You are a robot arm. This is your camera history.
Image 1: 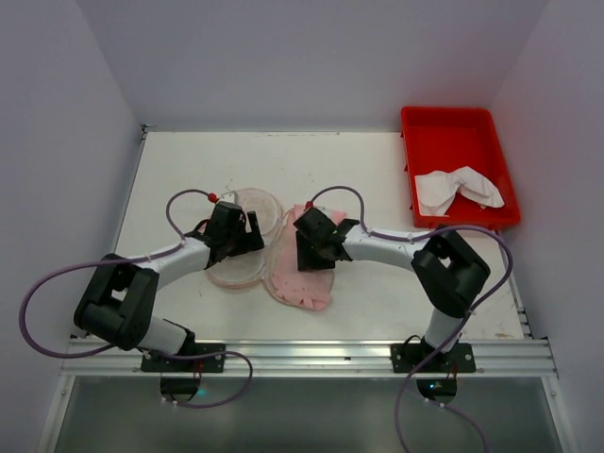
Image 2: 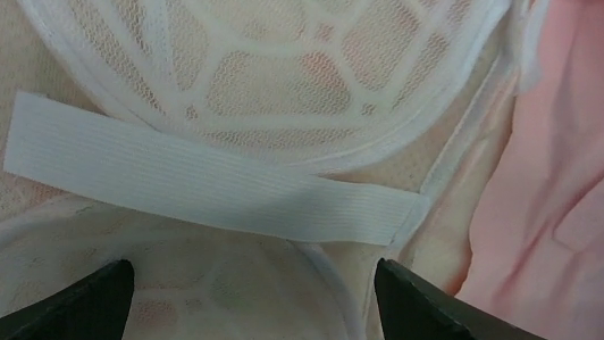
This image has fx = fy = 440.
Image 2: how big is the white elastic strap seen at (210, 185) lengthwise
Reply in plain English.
145mm or so.
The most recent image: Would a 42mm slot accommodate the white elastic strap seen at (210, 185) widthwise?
yes
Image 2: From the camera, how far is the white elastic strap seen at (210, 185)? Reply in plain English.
Its depth is about 153mm.
